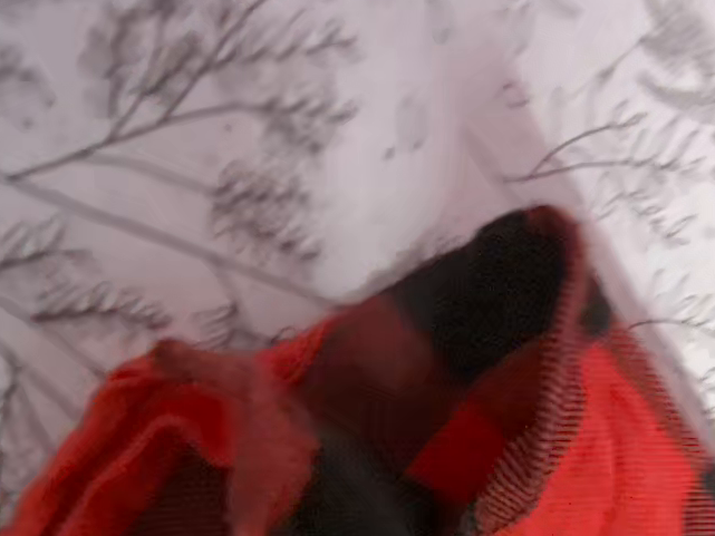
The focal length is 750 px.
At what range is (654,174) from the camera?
0.494 ft

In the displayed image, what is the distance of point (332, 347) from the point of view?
0.118 m

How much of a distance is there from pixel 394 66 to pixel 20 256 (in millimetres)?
60

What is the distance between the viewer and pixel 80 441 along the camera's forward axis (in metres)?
0.106

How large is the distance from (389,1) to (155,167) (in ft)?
0.140

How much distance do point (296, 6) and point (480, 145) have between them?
0.037 meters

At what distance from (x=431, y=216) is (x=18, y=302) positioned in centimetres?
6.3

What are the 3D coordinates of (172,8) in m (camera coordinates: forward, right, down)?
(0.110, -0.023, -0.031)

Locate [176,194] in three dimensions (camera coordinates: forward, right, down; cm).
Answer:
(11.2, -2.5, -0.9)

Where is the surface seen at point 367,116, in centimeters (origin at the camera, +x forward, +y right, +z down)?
(12.3, 0.2, -2.1)

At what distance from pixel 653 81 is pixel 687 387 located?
2.51 inches

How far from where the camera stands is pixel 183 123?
4.40 inches

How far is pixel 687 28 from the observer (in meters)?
0.149

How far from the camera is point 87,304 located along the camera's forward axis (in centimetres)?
10.9

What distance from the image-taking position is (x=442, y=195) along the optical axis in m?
0.130

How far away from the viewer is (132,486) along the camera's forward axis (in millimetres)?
107

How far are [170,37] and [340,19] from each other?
0.99 inches

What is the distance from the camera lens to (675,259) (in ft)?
0.513
